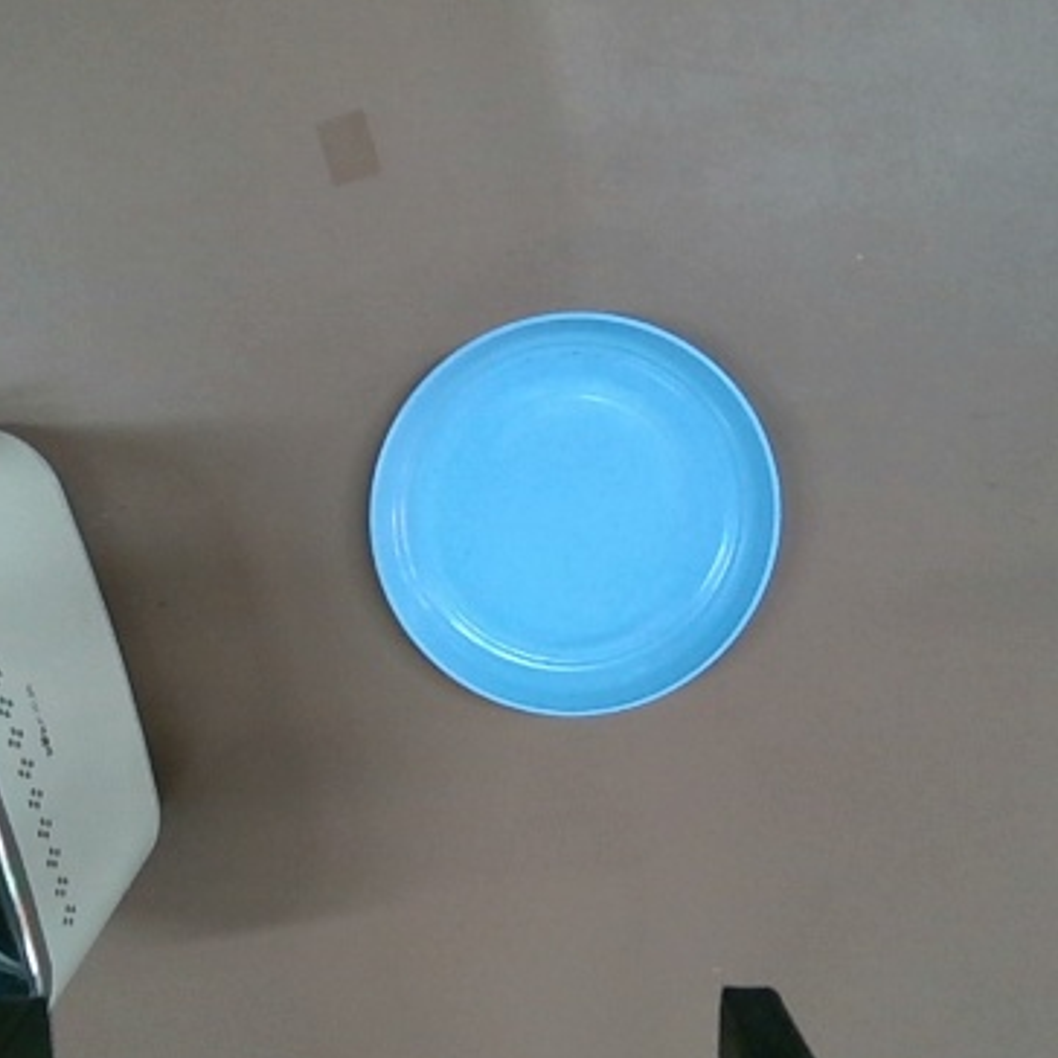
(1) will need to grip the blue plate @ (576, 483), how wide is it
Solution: About 7.9 inches.
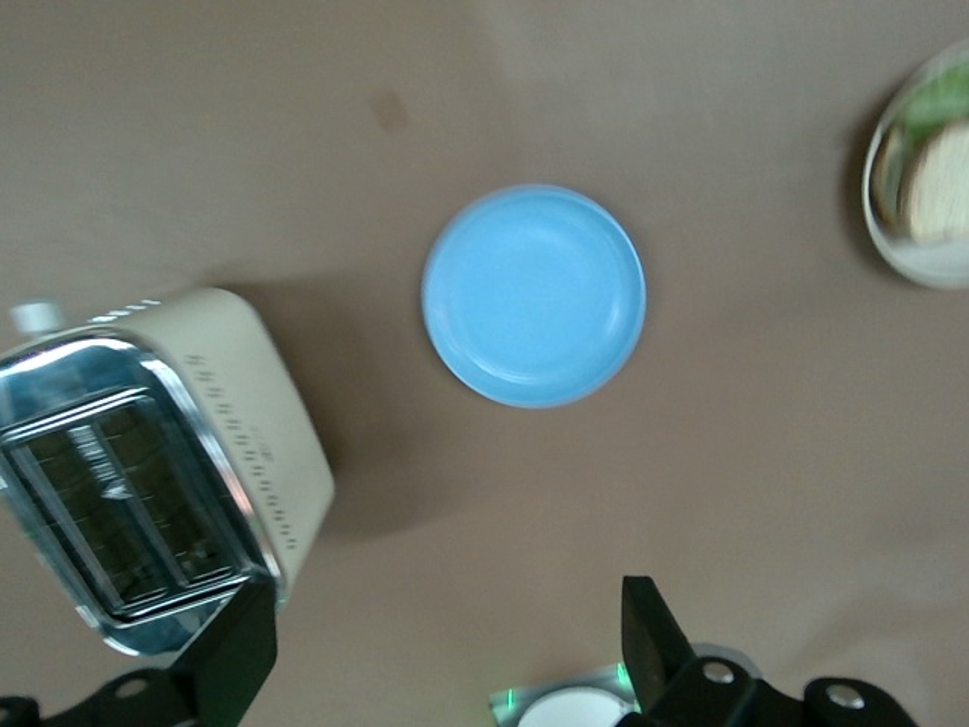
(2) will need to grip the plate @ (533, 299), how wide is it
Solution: About 7.8 inches.
